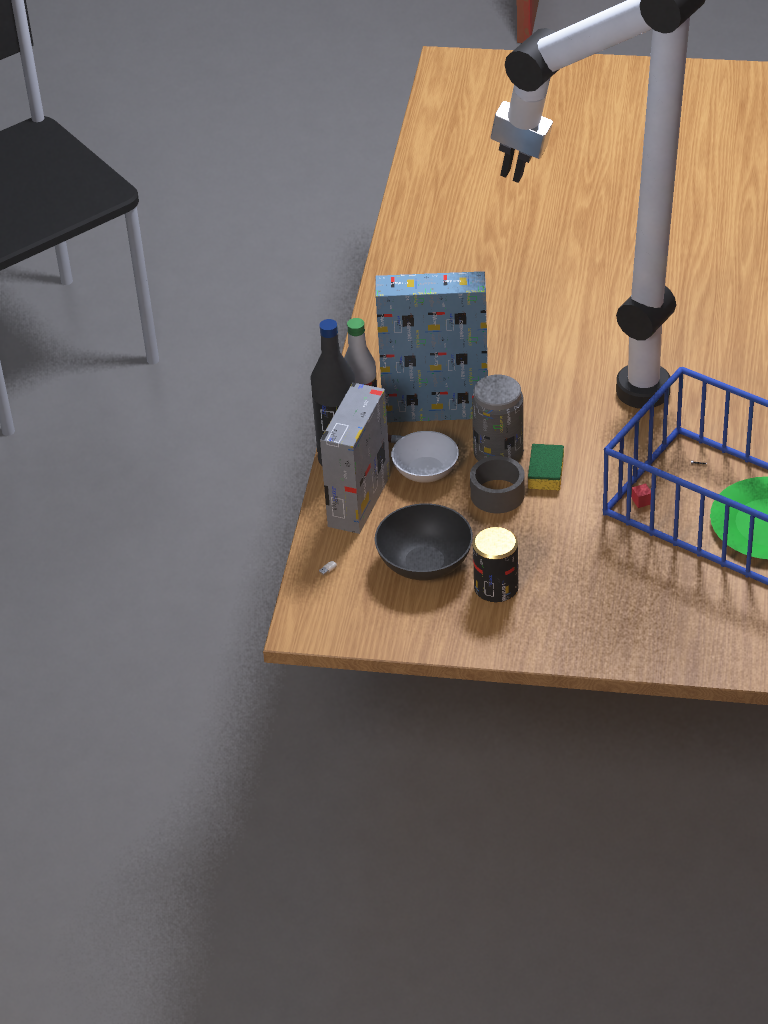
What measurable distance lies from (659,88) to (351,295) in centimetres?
180.1

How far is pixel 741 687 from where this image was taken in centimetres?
371.7

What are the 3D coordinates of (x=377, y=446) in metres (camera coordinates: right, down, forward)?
(-0.011, -0.112, 4.003)

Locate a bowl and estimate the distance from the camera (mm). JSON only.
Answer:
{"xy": [423, 541], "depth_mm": 3983}

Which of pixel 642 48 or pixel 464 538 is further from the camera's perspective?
pixel 642 48

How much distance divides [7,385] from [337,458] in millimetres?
1599

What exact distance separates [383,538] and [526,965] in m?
0.798

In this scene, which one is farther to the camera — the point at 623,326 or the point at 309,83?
the point at 309,83

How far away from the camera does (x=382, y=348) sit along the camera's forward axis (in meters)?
4.098

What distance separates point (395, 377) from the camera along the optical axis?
414.4 cm

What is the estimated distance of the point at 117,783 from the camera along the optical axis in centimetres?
442.8

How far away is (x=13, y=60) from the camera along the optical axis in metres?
6.269

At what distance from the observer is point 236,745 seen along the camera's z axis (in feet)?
14.707

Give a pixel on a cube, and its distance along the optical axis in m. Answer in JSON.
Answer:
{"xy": [641, 495], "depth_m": 4.010}

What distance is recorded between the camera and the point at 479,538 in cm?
383.3

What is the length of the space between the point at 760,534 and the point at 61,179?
189.2 centimetres

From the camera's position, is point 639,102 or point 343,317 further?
point 343,317

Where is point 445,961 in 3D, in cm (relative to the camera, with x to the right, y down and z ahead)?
(10.8, 78.6, 409.9)

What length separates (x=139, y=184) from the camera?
19.127ft
